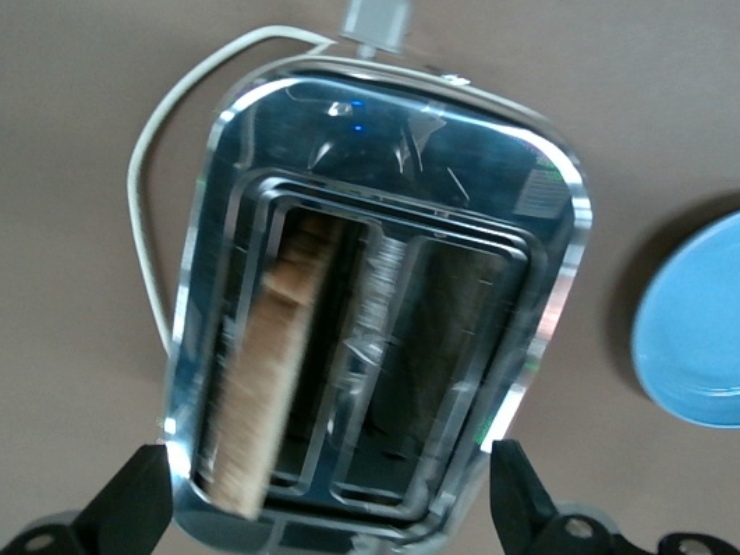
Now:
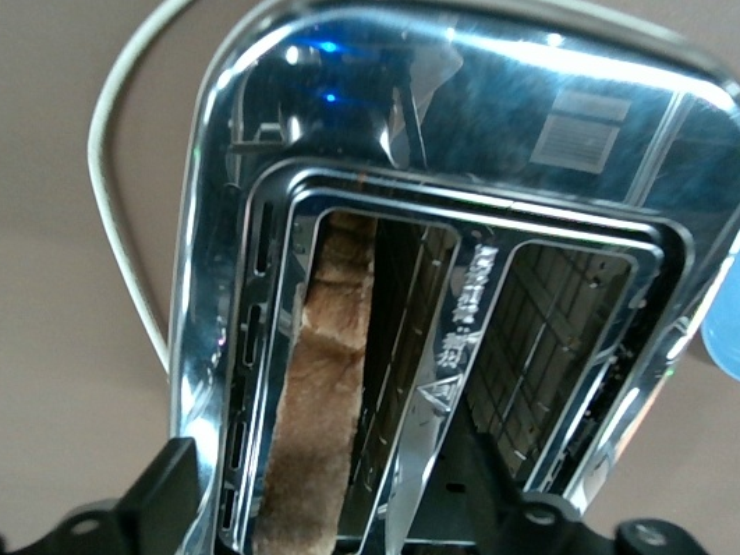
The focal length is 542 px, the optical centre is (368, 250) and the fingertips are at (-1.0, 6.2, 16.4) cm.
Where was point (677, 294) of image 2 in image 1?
[531, 284]
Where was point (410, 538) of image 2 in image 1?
[347, 484]
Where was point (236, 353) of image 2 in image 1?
[219, 300]
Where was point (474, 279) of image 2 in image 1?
[389, 262]
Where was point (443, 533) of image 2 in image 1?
[376, 483]
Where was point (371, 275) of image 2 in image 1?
[322, 262]
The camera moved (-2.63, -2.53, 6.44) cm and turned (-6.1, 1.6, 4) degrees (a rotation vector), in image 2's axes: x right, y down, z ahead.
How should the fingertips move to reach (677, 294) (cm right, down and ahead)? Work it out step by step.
Same point in image 1: (531, 284)
Lens distortion: small
Corrected for the turn = (531, 284) rotated by (6.1, -1.6, -4) degrees = (515, 215)
Disparity in x = 515 - 677 = -162 px
Pixels from centre = 515 - 368 = 147 px
Depth = (focal length × move right - pixels from centre × move ahead) / disparity = (542 × (-2.63) - 147 × 6.44) / (-162) = (-1425.46 - 946.68) / (-162) = -2372.14 / (-162) = 14.6 cm
Right of the camera = (x - centre x) × depth / focal length = (677 - 368) × 14.6 / 542 = 8.3 cm
Down from the camera = (y - centre y) × depth / focal length = (294 - 250) × 14.6 / 542 = 1.2 cm
From the fingertips = (right, down, depth) - fingertips = (8.3, 1.2, 14.6) - (-1.0, 6.2, 16.4) = (9.3, -5.0, -1.8) cm
Between the fingers? no
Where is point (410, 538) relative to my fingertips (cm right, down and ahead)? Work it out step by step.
Same point in image 1: (347, 484)
Lens distortion: small
Corrected for the turn = (347, 484) rotated by (6.1, -1.6, -4) degrees = (347, 420)
Disparity in y = 420 - 538 = -118 px
Pixels from centre = 420 - 250 = 170 px
Depth = (focal length × move down - pixels from centre × move ahead) / disparity = (542 × (-2.53) - 170 × 6.44) / (-118) = (-1371.26 - 1094.8) / (-118) = -2466.06 / (-118) = 20.9 cm
Right of the camera = (x - centre x) × depth / focal length = (410 - 368) × 20.9 / 542 = 1.6 cm
Down from the camera = (y - centre y) × depth / focal length = (538 - 250) × 20.9 / 542 = 11.1 cm
From the fingertips = (right, down, depth) - fingertips = (1.6, 11.1, 20.9) - (-1.0, 6.2, 16.4) = (2.6, 4.9, 4.5) cm
Between the fingers? no
